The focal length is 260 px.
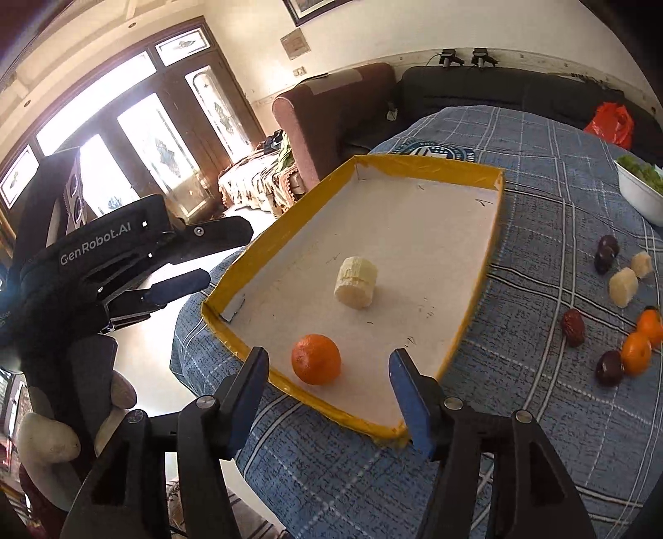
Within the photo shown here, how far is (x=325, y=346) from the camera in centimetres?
17.7

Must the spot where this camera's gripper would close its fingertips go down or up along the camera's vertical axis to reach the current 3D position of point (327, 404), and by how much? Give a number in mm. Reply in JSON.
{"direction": "down", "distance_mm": 40}

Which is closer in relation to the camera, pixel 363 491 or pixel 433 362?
pixel 363 491

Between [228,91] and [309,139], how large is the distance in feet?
7.359

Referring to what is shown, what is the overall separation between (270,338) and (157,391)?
60.63 inches

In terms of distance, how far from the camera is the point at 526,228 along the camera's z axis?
21.3cm

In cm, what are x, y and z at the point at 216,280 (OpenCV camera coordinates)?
(-14.8, -0.8, 31.8)

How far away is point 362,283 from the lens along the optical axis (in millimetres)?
197

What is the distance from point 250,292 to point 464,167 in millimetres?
305

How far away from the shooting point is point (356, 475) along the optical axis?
12.9cm

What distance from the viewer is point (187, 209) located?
101.45 inches

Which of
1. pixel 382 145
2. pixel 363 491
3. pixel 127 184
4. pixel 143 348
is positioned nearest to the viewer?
pixel 363 491

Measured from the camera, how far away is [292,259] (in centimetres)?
29.4

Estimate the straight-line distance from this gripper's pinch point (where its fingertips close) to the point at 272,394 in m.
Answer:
0.087

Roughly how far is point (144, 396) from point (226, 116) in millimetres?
3033

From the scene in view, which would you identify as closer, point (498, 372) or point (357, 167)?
point (498, 372)

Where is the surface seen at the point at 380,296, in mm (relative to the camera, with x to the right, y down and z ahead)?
(47, 9, 223)

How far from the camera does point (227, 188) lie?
2302 millimetres

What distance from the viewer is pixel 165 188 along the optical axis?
2279 mm

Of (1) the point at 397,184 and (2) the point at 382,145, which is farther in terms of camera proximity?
(2) the point at 382,145

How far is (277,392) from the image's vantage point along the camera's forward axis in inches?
7.38

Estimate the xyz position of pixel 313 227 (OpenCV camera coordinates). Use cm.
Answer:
(-1.7, -7.5, 32.0)

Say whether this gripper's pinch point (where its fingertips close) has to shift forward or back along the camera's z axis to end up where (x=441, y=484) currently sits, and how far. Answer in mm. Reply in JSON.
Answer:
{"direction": "back", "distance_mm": 88}

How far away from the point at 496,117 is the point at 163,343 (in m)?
2.082

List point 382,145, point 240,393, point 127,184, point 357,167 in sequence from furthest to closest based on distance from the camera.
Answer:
point 127,184 → point 382,145 → point 357,167 → point 240,393

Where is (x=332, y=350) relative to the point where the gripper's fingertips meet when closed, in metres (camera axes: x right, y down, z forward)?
(0.003, 0.009, 0.049)

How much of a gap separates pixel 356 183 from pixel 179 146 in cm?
286.3
